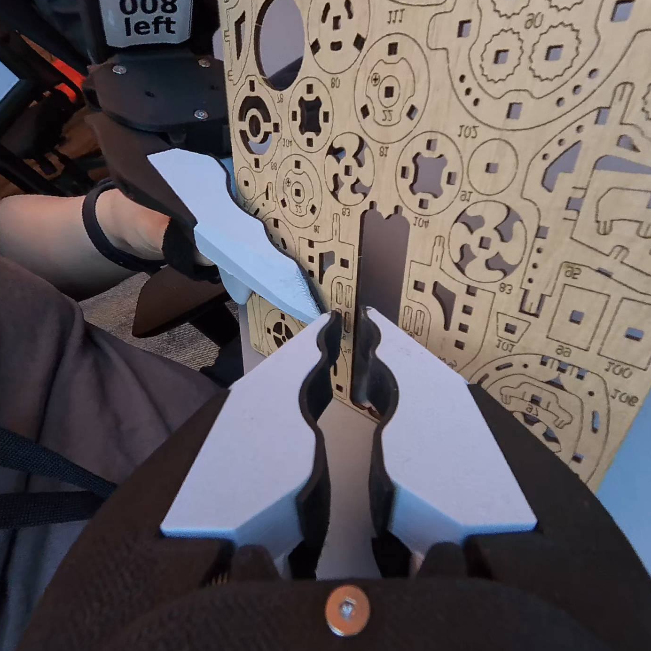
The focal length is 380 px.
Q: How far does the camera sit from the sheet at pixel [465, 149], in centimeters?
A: 10.2 centimeters
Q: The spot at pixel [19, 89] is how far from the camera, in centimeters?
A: 62.1 centimeters
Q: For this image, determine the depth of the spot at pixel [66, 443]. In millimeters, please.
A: 208 millimeters
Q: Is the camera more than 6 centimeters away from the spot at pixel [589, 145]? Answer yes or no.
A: yes
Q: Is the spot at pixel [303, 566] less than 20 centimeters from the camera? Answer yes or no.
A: yes
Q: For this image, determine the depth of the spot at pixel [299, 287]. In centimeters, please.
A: 15.4 centimeters
